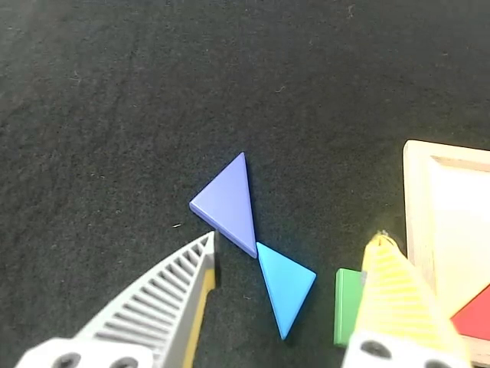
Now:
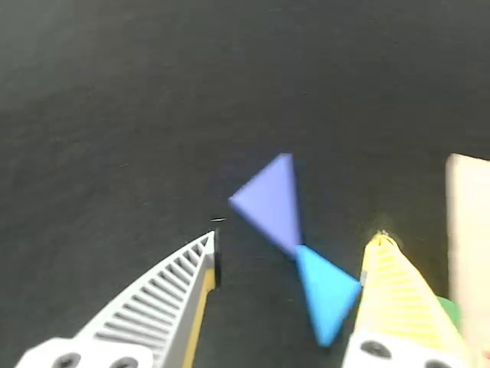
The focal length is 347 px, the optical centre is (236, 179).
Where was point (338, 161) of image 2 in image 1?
[295, 156]
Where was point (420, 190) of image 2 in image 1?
[376, 179]
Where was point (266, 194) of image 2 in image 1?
[225, 194]
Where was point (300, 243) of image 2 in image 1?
[259, 240]
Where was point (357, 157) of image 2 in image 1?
[315, 151]
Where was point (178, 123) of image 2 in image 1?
[135, 128]
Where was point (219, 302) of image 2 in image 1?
hidden
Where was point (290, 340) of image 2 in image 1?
[251, 338]
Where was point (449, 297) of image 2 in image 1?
hidden
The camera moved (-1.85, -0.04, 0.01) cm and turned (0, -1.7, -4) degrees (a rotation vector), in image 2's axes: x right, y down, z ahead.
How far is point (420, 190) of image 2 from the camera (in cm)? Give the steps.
Same point in image 1: (376, 179)
Lens distortion: small
Without the rotation = (376, 179) rotated by (0, 1.7, 4) degrees = (388, 189)
Disparity in x = 388 - 420 = -32 px
Pixels from centre = 388 - 236 = 152 px
Depth = (focal length · move right - pixels from centre · move ahead) / disparity = (347 · (-1.85) - 152 · 0.01) / (-32) = (-641.95 - 1.52) / (-32) = -643.47 / (-32) = 20.1 cm
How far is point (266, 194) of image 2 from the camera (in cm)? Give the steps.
Same point in image 1: (225, 194)
Lens distortion: small
Without the rotation = (225, 194) rotated by (0, 1.7, 4) degrees = (234, 194)
Disparity in x = 234 - 266 = -32 px
Pixels from centre = 234 - 236 = -2 px
Depth = (focal length · move right - pixels from centre · move ahead) / disparity = (347 · (-1.85) - (-2) · 0.01) / (-32) = (-641.95 - (-0.02)) / (-32) = -641.93 / (-32) = 20.1 cm
